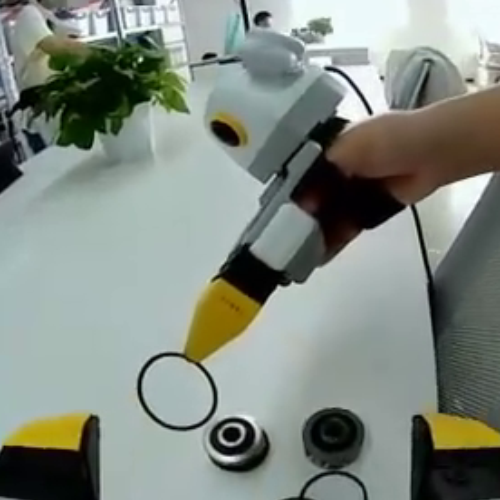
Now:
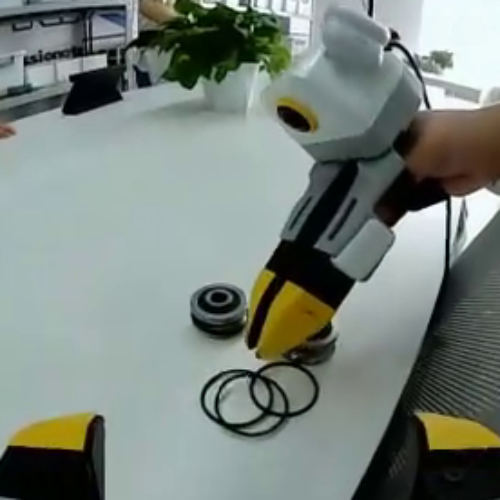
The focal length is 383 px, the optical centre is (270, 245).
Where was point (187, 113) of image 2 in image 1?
[93, 173]
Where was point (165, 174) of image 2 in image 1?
[99, 269]
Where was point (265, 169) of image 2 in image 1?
[199, 228]
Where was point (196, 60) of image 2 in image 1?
[86, 116]
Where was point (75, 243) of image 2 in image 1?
[44, 395]
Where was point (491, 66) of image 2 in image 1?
[371, 20]
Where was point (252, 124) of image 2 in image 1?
[163, 166]
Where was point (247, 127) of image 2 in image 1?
[159, 171]
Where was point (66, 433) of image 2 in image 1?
on the gripper
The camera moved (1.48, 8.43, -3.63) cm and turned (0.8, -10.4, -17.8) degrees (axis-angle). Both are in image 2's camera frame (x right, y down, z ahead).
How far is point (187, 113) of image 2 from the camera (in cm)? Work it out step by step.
Same point in image 1: (93, 173)
Lens distortion: too large to triangulate
Estimated depth ≈ 91.4 cm
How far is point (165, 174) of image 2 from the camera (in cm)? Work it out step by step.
Same point in image 1: (99, 269)
Lens distortion: too large to triangulate
Estimated depth ≈ 53.9 cm
